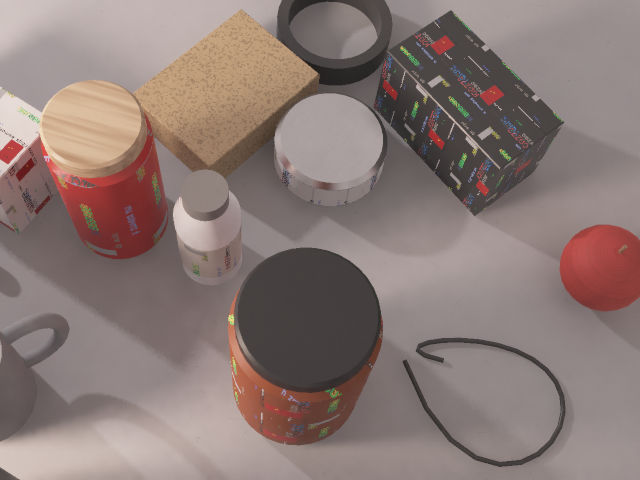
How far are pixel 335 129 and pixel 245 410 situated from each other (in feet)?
0.726

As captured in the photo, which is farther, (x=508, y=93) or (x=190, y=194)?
(x=508, y=93)

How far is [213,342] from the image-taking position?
62.0cm

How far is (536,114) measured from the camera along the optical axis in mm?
625

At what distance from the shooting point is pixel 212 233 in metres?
0.563

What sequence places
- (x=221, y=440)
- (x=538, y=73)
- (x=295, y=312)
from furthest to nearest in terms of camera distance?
(x=538, y=73) > (x=221, y=440) > (x=295, y=312)

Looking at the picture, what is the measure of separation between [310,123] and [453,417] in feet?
0.781

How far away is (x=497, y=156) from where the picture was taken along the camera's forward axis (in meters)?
0.608

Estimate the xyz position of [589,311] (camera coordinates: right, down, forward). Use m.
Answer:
(0.200, 0.053, 0.650)

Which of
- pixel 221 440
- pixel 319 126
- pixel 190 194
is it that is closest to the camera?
pixel 190 194

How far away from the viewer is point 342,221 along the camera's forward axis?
0.665 metres

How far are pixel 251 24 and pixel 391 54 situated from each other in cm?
12.2

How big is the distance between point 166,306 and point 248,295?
0.549 ft

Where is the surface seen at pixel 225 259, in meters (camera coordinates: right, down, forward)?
(-0.065, 0.013, 0.601)

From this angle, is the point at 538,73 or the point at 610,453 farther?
the point at 538,73

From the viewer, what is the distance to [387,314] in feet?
2.092

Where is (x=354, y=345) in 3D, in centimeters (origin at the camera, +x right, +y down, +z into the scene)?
(1.9, 5.7, 47.0)

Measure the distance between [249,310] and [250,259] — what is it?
17.5 cm

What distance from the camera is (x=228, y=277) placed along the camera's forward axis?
634 mm

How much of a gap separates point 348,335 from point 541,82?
358 millimetres

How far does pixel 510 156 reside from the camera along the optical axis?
60.9 centimetres

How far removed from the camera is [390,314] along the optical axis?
638mm

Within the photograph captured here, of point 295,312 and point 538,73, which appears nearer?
point 295,312
